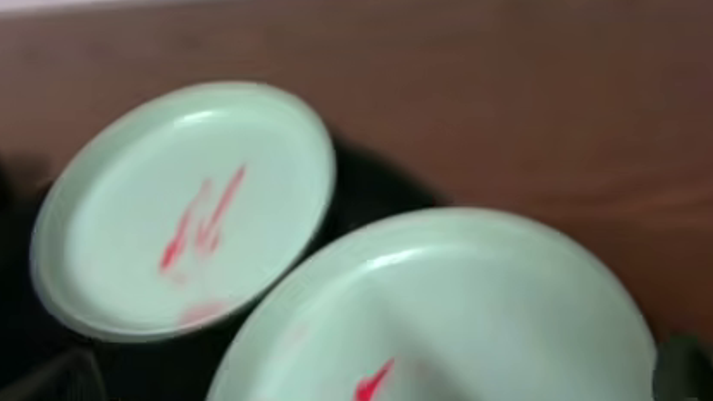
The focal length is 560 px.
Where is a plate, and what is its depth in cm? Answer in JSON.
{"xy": [188, 200], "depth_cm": 35.1}
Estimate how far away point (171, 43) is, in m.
0.56
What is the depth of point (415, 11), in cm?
52.7
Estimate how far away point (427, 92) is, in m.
0.43
